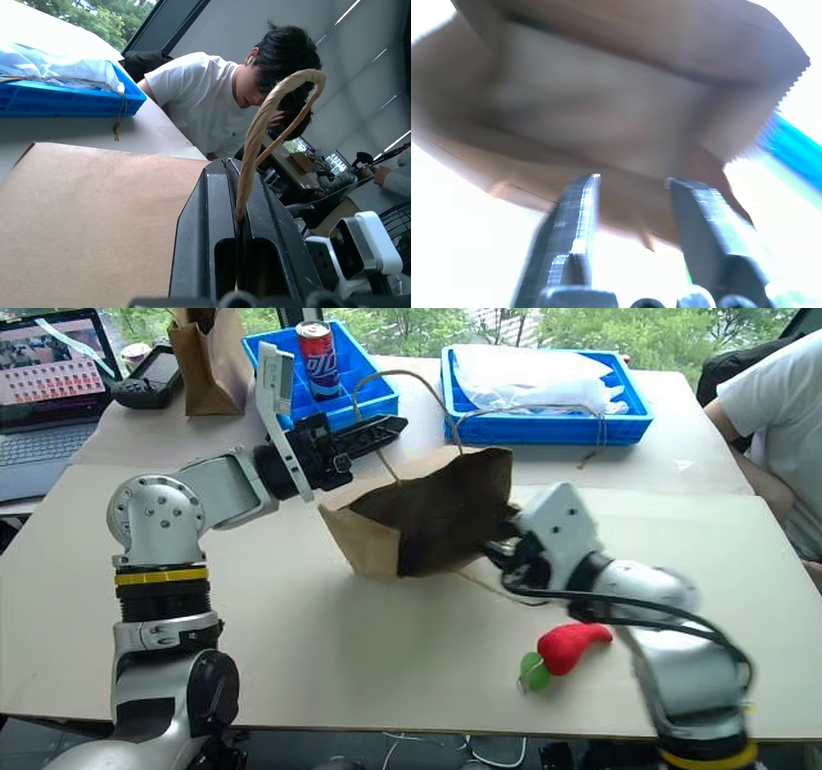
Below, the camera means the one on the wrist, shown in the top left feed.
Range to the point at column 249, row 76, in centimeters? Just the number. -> 79.0
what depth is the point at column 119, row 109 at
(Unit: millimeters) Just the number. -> 509
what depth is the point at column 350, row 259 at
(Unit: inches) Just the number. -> 8.4
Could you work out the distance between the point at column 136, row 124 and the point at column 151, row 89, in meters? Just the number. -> 0.305
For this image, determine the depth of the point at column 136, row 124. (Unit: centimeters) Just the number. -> 56.6
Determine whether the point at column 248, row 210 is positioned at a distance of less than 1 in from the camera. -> no
